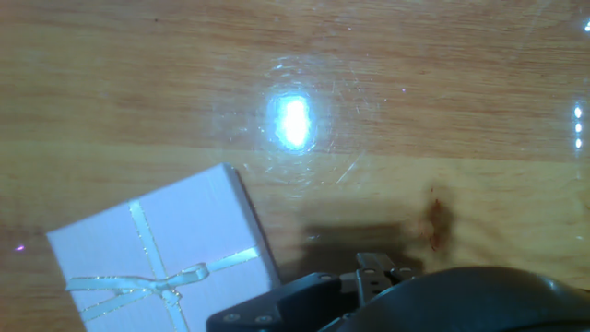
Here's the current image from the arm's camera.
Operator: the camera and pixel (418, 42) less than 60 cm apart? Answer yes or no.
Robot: yes
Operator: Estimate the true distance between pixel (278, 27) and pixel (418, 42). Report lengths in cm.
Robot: Somewhere around 13.7 cm.
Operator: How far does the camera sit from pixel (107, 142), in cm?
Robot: 40.6 cm, roughly.
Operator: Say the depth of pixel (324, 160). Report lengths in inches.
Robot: Maybe 16.0 in.
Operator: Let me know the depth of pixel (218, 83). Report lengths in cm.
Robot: Its depth is about 40.7 cm.
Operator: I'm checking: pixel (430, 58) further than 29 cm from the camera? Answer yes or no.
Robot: yes
